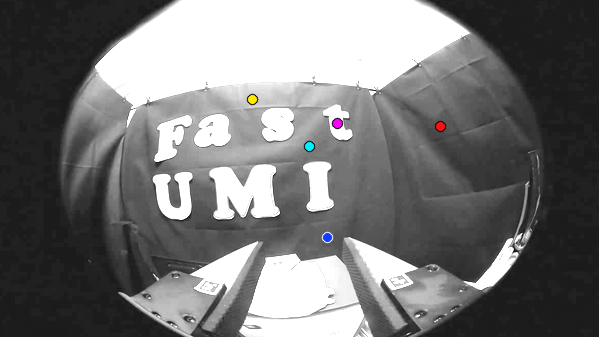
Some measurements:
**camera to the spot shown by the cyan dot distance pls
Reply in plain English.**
I'd say 1.136 metres.

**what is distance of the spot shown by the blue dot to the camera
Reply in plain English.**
Looks like 0.973 metres.

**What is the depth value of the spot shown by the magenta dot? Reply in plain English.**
About 1.258 metres from the camera.

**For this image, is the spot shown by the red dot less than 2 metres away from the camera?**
yes

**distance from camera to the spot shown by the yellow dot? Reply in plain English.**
Depth: 1.205 metres.

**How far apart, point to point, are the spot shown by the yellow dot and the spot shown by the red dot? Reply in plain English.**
Roughly 1.408 metres in a straight line.

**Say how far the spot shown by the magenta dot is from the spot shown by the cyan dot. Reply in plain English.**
approx 0.344 metres

